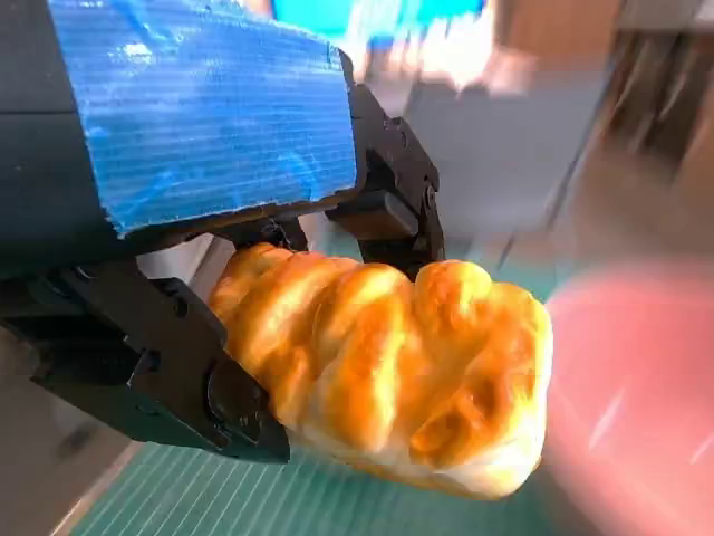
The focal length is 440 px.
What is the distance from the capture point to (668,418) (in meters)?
0.26

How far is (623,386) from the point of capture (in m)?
0.26

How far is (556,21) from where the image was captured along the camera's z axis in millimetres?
2684

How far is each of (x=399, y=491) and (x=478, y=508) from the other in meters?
0.04

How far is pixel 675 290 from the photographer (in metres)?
0.26

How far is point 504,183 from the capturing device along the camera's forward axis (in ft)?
3.16

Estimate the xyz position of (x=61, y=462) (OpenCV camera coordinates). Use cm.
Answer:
(-18.4, 12.0, 27.2)

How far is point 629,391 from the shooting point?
25.7cm

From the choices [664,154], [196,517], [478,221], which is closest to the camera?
[196,517]

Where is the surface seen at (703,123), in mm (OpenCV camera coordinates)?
(1758, -745, 2190)

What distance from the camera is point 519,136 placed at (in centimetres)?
93.5

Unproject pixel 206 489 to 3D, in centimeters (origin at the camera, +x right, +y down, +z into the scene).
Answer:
(-8.7, 12.8, 25.5)

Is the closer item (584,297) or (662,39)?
(584,297)

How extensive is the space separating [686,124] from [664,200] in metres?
0.51

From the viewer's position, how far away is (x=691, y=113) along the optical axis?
2277 mm

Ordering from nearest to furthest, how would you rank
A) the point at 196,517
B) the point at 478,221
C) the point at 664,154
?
1. the point at 196,517
2. the point at 478,221
3. the point at 664,154

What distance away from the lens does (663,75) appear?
2.43 metres

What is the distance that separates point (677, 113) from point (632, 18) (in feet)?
2.28

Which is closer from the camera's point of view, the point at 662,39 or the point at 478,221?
the point at 478,221

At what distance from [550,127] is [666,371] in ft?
2.64

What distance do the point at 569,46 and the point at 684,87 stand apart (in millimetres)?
740

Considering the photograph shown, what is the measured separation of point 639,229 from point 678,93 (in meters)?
1.04

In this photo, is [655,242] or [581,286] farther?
[655,242]
